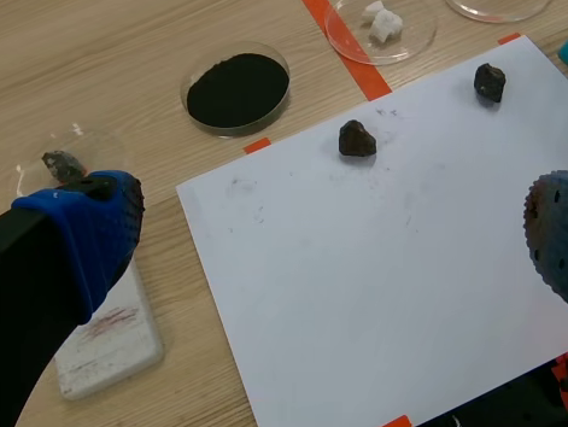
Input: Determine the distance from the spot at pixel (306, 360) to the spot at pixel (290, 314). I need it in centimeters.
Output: approximately 3.0 cm
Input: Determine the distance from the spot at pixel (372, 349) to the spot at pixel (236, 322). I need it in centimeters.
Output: approximately 8.5 cm
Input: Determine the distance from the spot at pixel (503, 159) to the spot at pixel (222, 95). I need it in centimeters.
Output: approximately 21.9 cm
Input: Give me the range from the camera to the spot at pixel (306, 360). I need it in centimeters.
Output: approximately 28.5 cm
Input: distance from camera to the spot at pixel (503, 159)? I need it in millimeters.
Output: approximately 324 mm
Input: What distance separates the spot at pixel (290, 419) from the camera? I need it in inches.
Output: approximately 10.7 in
